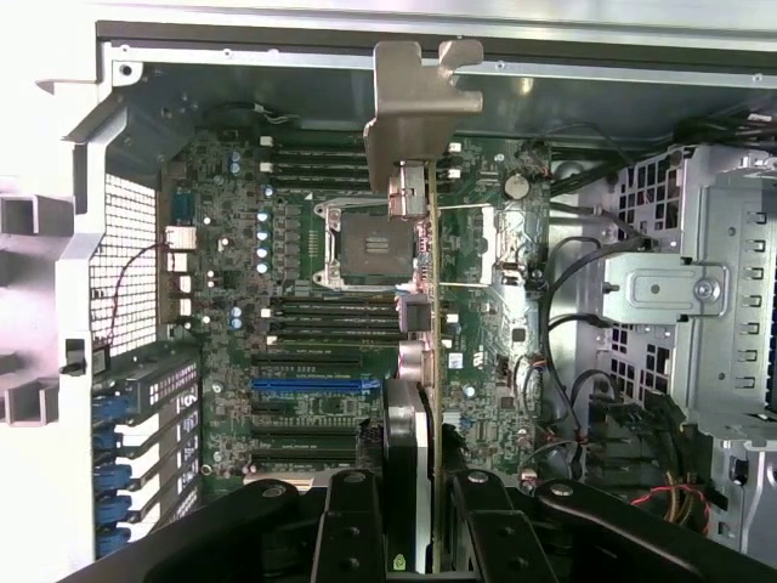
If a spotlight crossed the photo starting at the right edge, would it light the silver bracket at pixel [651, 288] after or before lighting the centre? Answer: before
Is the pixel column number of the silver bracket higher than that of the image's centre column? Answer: yes
